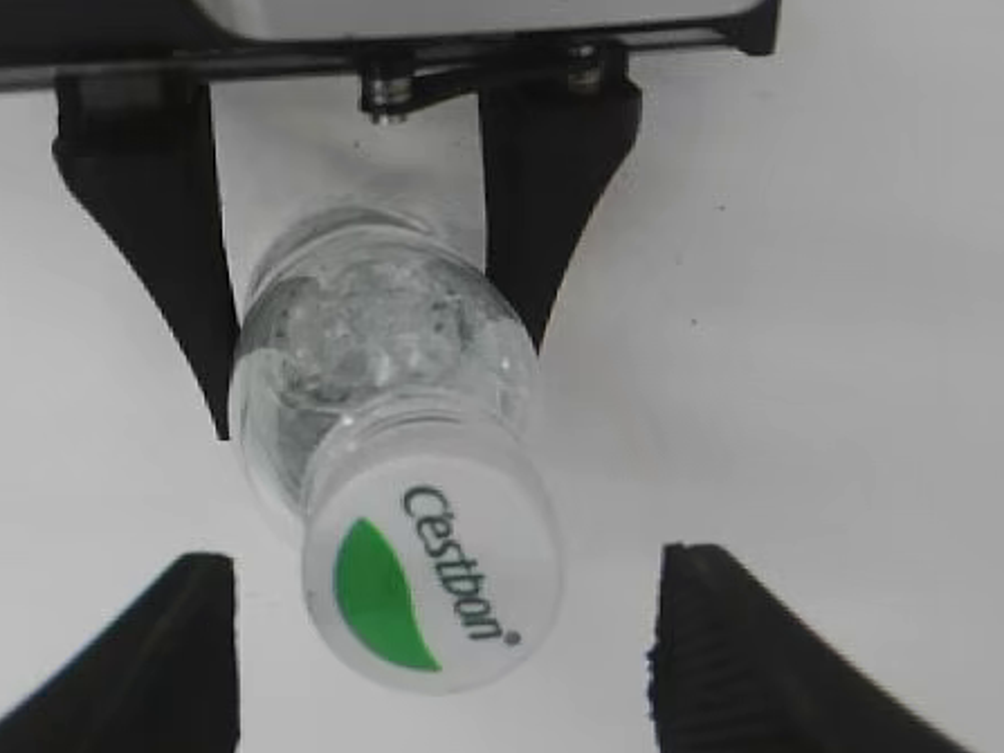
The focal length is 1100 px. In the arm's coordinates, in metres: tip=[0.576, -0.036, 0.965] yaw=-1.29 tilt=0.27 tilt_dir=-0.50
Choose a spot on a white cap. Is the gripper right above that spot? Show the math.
White cap: at (427, 567)
Where the gripper would land: (440, 602)
Error right in the picture ≈ -0.002 m
Error up in the picture ≈ 0.005 m
Picture right, in the arm's axes = (cos(yaw), sin(yaw)) = (cos(-1.29), sin(-1.29)) = (0.277, -0.961)
Picture up, in the arm's axes = (-sin(yaw), cos(yaw)) = (0.961, 0.277)
Move = error right × picture right + error up × picture up = -0.002 × (0.277, -0.961) + 0.005 × (0.961, 0.277) = (0.004, 0.003) m
New position = tip + move = (0.576, -0.036) + (0.004, 0.003) = (0.580, -0.033) m
Length of the move = √(0.004² + 0.003²) = 0.005 m
Lined up (within 0.02 m)? 0.005 < 0.02, so yes
